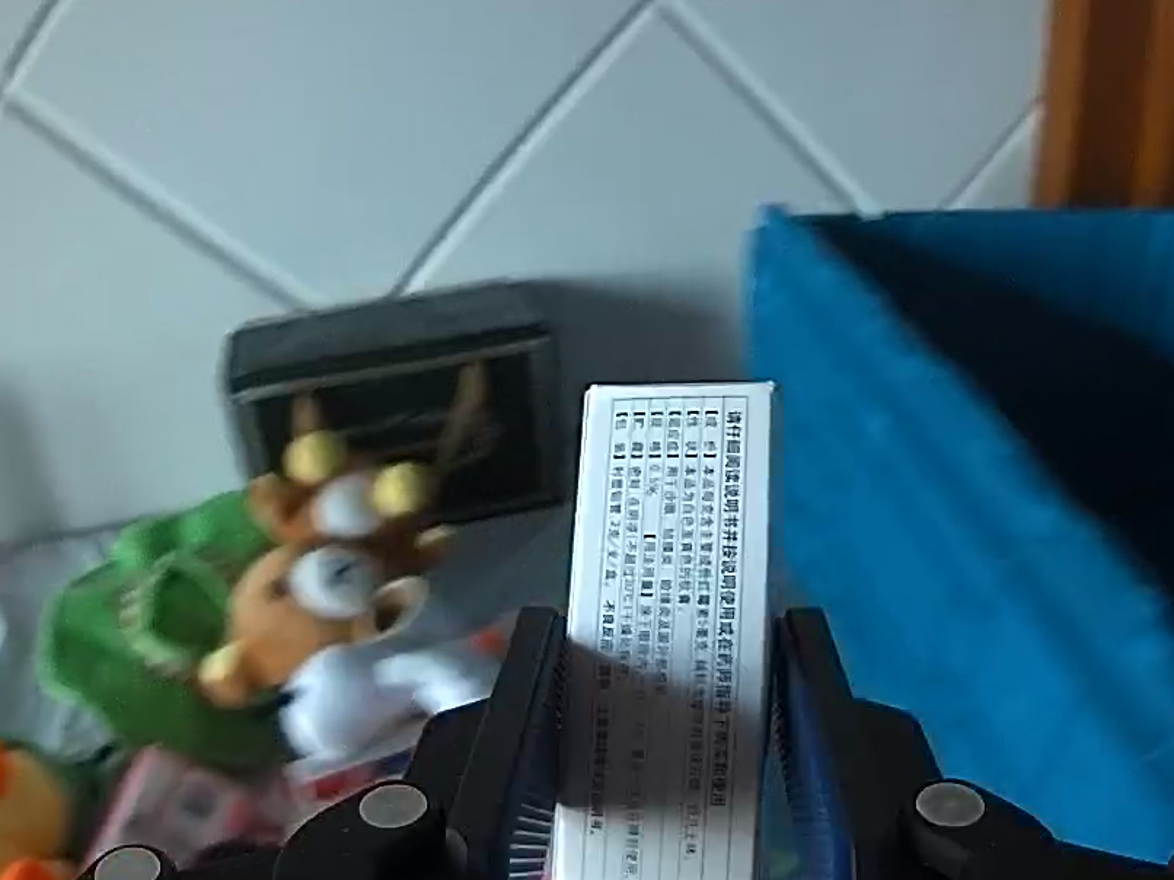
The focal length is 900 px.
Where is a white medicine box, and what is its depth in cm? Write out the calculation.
Position in the image: (666, 659)
Edge pixels: (576, 654), (771, 668)
Size in pixels = √((771 − 576)² + (668 − 654)²) = 196 px
True size ≈ 2.5 cm
Depth = focal length × true size ÷ size in pixels = 900 × 2.5 ÷ 196 = 11.5 cm
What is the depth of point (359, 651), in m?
0.458
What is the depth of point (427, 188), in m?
0.766
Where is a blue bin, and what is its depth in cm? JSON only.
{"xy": [1056, 513], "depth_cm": 29.1}
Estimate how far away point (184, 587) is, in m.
0.535
